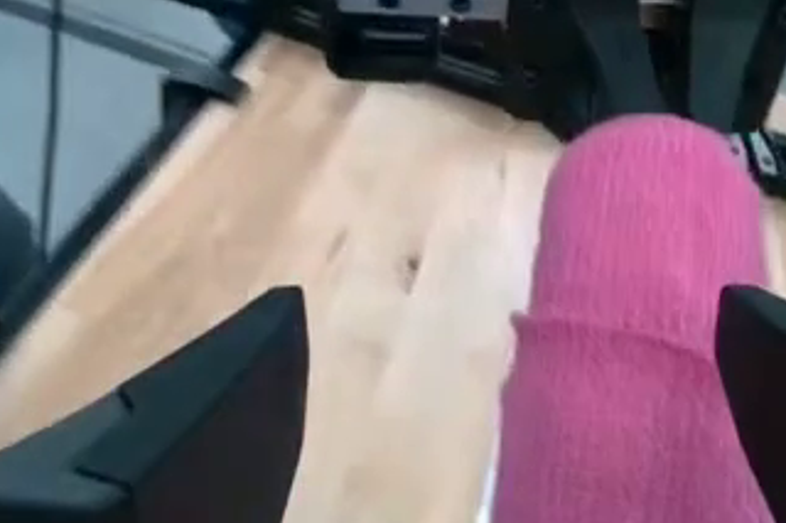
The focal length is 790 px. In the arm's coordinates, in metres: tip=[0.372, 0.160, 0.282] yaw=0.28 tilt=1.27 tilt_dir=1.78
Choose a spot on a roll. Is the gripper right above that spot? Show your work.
Roll: pixel (644, 371)
Going straight down, the gripper lands: below the picture
Error right in the picture ≈ 0.023 m
Error up in the picture ≈ 0.004 m
Picture right, in the arm's axes = (cos(yaw), sin(yaw)) = (cos(0.28), sin(0.28)) = (0.961, 0.276)
Picture up, in the arm's axes = (-sin(yaw), cos(yaw)) = (-0.276, 0.961)
Move = error right * picture right + error up * picture up = 0.023 * (0.961, 0.276) + 0.004 * (-0.276, 0.961) = (0.021, 0.010) m
Target = tip + move = (0.372, 0.160) + (0.021, 0.010) = (0.393, 0.170) m
Distance to move = sqrt(0.021^2 + 0.010^2) = 0.023 m
Lined up (within 0.02 m)? 0.023 >= 0.02, so no
